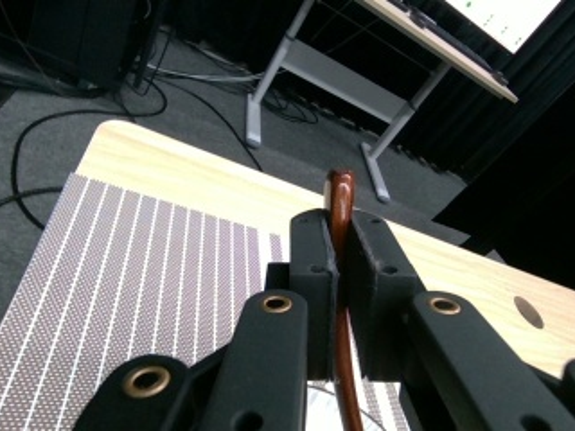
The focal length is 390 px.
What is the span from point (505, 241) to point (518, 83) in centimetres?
113.4

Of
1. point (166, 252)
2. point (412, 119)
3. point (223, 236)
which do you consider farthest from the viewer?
point (412, 119)

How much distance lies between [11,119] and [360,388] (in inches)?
52.76

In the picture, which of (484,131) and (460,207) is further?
(484,131)

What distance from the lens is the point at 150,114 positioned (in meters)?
1.555

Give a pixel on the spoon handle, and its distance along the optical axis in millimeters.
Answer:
[342, 191], 106 millimeters

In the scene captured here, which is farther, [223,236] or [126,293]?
[223,236]

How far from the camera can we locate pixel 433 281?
443mm

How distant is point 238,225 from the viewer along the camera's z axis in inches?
13.65

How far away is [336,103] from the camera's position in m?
2.423

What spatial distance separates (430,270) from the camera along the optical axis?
1.500ft

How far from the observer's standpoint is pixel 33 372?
0.654ft

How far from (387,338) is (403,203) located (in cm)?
213.3

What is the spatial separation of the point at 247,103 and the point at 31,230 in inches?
48.82

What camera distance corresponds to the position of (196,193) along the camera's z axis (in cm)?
34.9

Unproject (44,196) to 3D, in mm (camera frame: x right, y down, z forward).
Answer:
(-659, -51, 1073)

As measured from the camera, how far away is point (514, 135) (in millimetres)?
2518

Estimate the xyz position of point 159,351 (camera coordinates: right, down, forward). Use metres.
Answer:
(-0.077, 0.082, 0.237)
